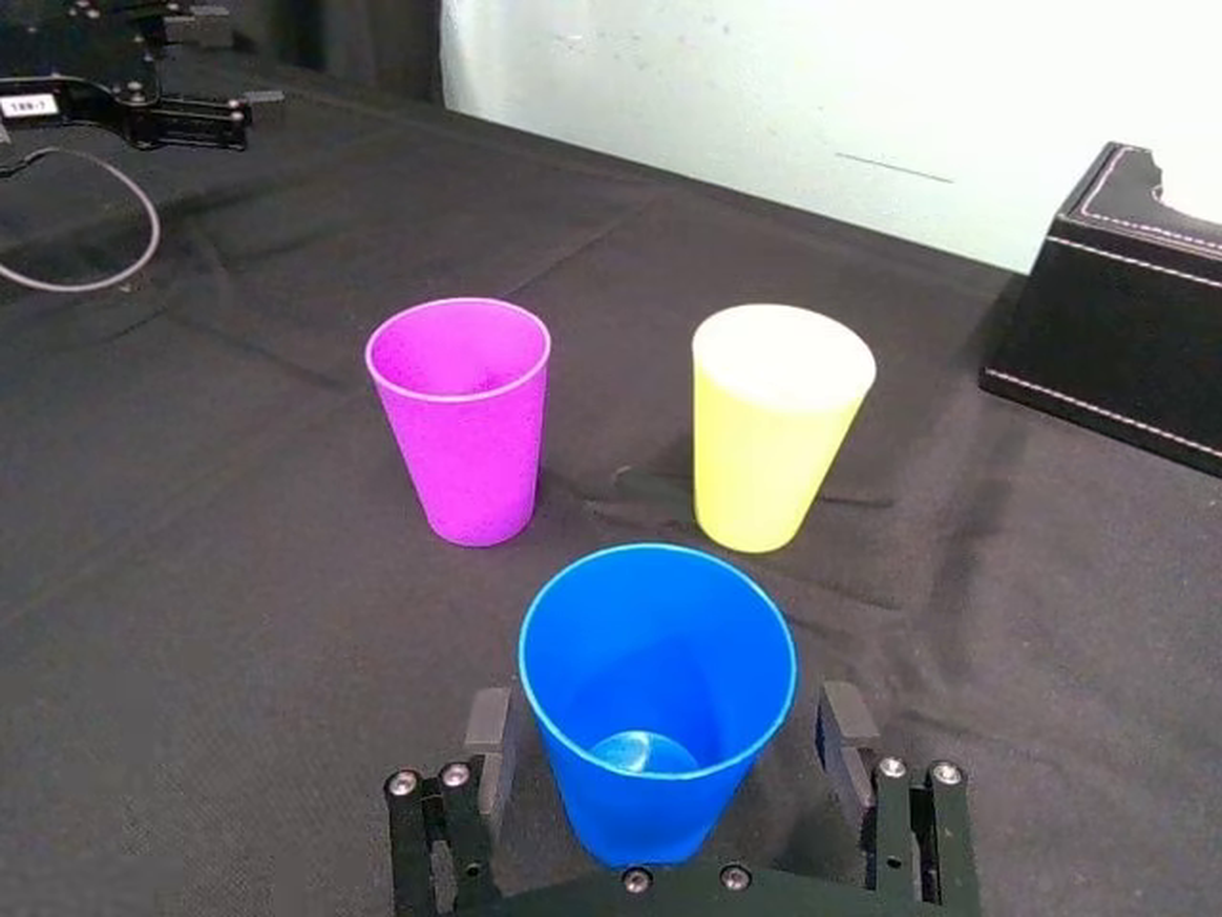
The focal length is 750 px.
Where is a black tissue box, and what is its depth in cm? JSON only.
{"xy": [1131, 308], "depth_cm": 32.9}
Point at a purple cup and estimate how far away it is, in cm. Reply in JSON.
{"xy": [461, 446], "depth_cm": 25.4}
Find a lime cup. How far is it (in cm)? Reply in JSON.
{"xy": [778, 426], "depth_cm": 24.7}
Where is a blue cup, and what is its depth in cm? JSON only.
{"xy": [653, 702], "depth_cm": 23.4}
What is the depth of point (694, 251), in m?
0.50
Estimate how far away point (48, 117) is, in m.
0.35
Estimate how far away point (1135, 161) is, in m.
0.38
